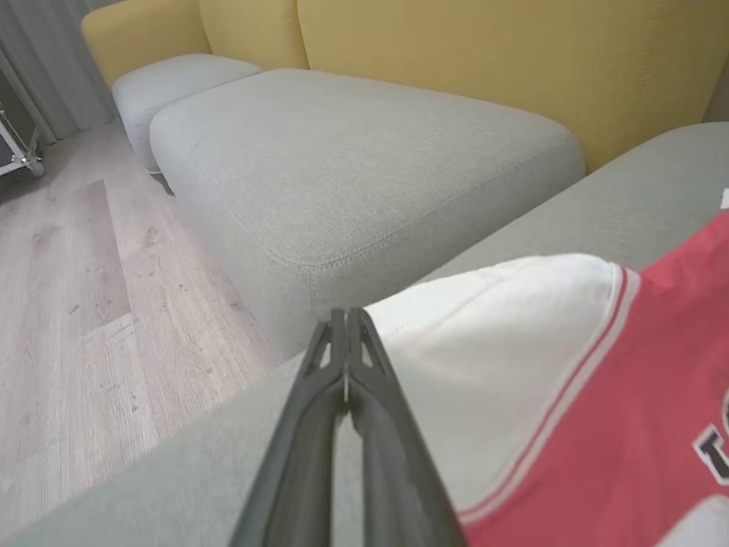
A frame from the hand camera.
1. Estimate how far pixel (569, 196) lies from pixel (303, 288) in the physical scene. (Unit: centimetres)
32.1 cm
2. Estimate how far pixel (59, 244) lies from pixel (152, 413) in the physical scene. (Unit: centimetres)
100.6 cm
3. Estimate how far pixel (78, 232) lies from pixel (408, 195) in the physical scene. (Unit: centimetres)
143.6 cm
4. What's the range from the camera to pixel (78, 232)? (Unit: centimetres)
134.6 cm
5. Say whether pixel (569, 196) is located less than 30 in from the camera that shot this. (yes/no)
yes
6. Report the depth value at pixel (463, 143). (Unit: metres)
0.568 m
